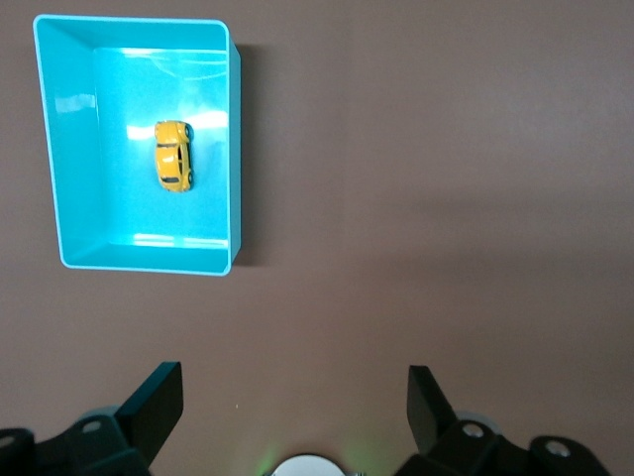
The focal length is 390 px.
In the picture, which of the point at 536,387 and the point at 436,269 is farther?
the point at 536,387

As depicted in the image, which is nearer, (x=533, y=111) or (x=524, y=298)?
(x=533, y=111)

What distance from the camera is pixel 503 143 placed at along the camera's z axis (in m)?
0.574

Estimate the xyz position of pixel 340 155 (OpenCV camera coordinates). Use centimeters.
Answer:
(3.1, -13.3, 58.6)

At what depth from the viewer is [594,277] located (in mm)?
614

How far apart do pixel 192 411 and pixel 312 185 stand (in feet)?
1.499

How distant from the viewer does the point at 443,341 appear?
25.42 inches

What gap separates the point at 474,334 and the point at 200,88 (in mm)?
585

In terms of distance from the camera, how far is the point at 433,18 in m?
0.541

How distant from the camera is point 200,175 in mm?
596

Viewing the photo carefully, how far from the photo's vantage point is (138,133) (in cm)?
58.5

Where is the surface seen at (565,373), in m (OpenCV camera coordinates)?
(0.420, 0.224, 0.652)

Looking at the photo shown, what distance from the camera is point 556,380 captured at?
655 mm

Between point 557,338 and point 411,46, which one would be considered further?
point 557,338

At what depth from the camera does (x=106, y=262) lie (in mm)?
552

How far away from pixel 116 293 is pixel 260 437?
362 mm

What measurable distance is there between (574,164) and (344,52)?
385 millimetres

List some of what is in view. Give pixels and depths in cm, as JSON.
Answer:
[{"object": "bin", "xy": [234, 149], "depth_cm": 53.8}, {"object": "car", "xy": [174, 155], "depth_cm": 56.0}]
